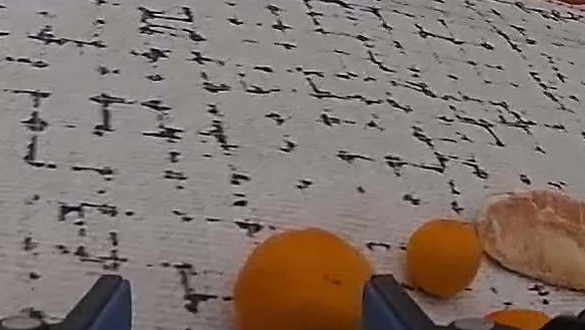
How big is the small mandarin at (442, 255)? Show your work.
Actual size ≈ 2.5 cm
Opposite edges: (429, 294), (456, 219)
Apparent size = √((456 - 429)² + (294 - 219)²) = 80 px
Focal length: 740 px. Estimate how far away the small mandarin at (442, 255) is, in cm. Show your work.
Depth = focal length × actual size / apparent size = 740 × 2.5 / 80 = 23.1 cm
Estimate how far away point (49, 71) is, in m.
0.268
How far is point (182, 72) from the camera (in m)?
0.296
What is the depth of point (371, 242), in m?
0.238
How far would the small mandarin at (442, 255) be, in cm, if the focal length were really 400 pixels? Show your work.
Depth = focal length × actual size / apparent size = 400 × 2.5 / 80 = 12.5 cm
